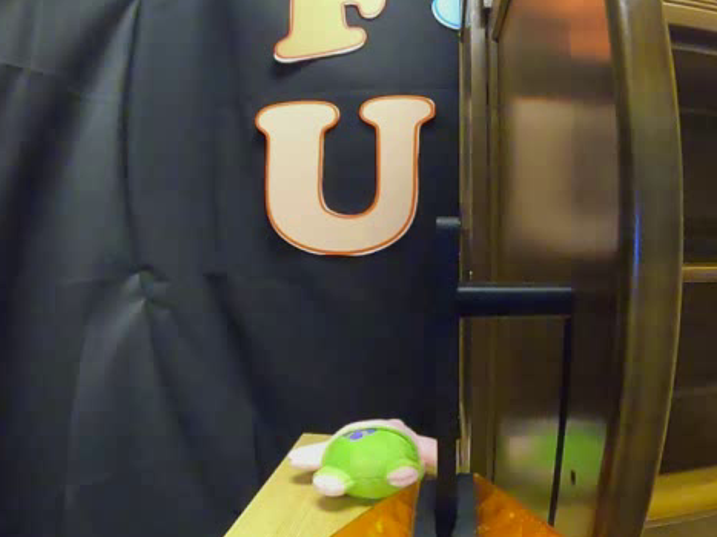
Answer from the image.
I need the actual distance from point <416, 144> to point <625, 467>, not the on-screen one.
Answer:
765 mm
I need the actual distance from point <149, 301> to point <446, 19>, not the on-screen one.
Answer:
785 mm
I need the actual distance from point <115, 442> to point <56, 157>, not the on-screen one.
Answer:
556 mm
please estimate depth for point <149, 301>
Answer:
837 mm
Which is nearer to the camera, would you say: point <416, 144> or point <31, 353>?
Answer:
Point <31, 353>
